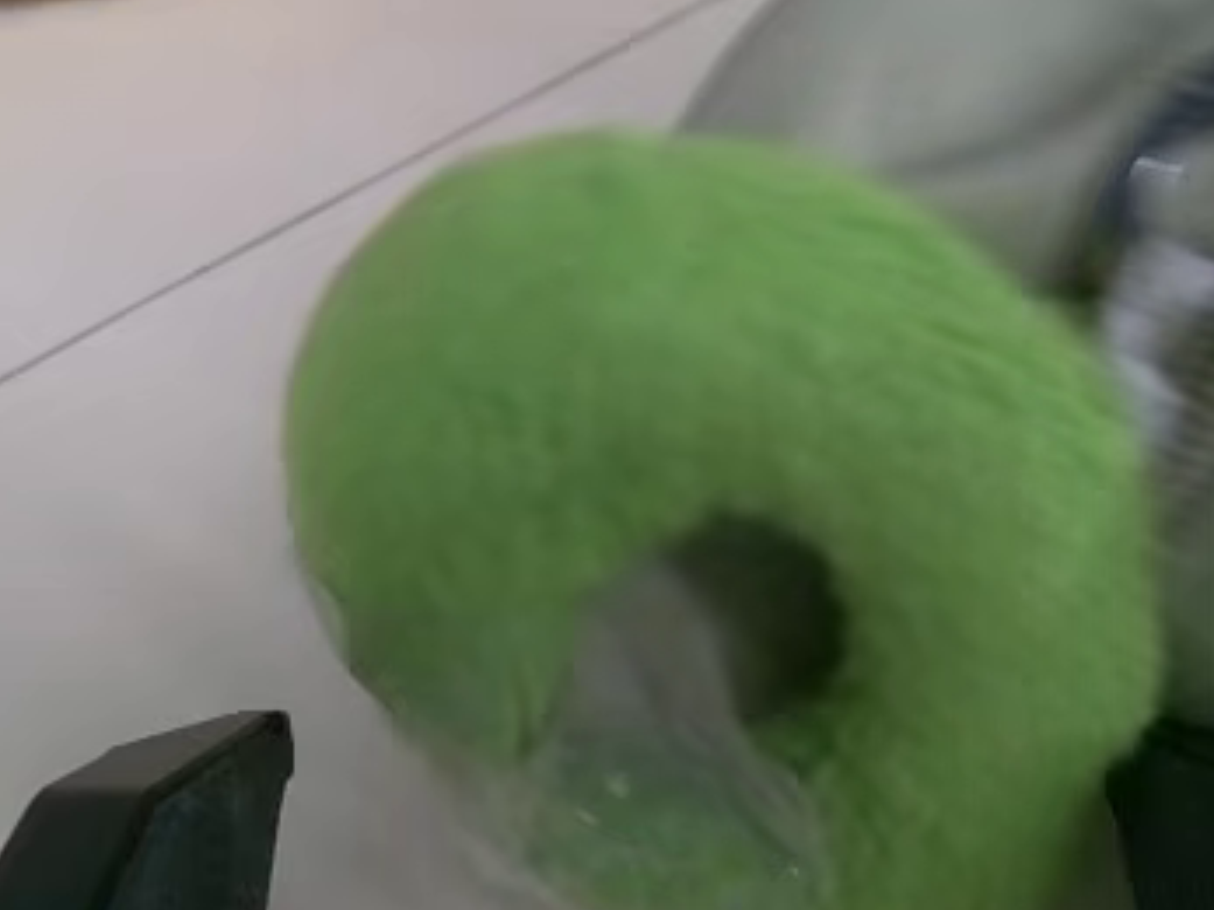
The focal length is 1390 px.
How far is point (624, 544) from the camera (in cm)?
8.3
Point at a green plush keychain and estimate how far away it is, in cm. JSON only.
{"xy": [610, 344], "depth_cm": 7.8}
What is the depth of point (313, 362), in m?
0.087
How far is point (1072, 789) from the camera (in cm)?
9.0
